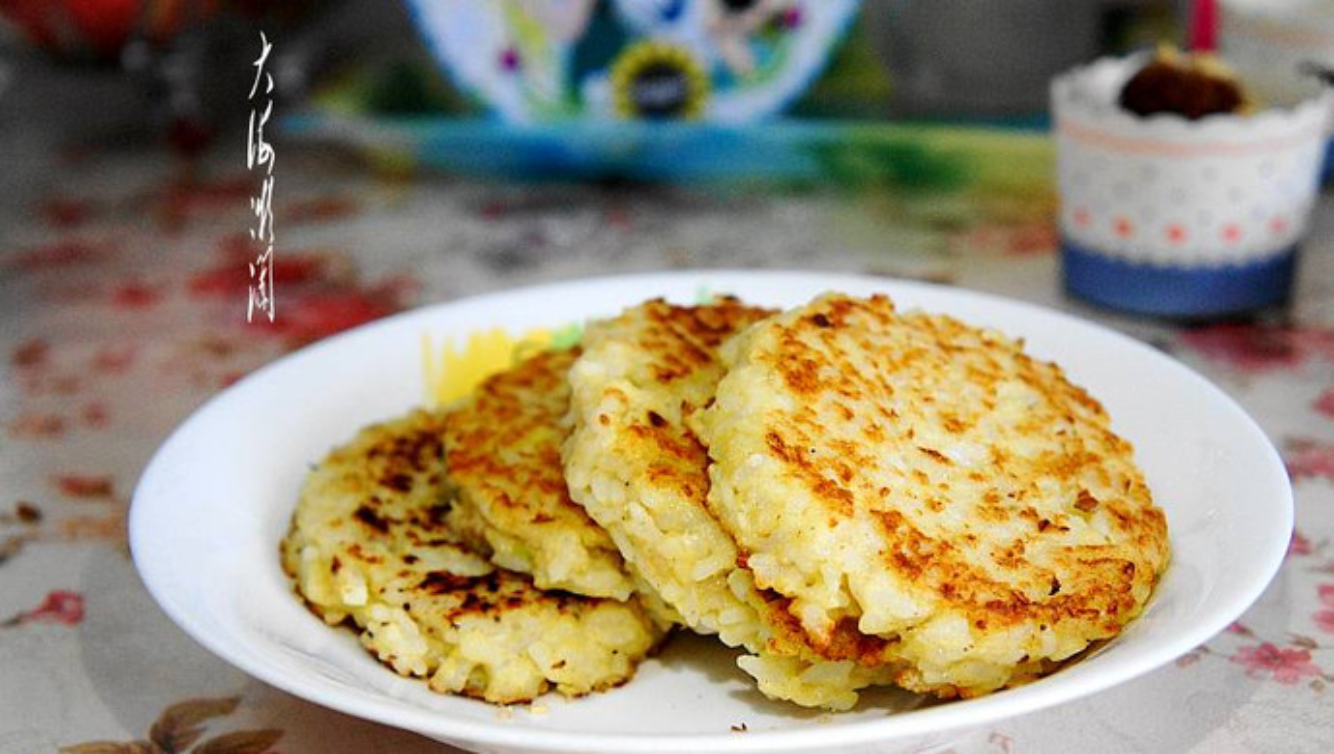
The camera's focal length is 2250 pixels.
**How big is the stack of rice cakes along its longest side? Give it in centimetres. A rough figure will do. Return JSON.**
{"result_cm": 15}

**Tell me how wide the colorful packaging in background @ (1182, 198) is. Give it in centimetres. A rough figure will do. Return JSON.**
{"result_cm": 6}

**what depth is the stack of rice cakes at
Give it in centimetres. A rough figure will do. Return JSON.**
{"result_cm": 38}

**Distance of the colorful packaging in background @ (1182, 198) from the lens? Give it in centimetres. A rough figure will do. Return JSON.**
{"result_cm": 55}

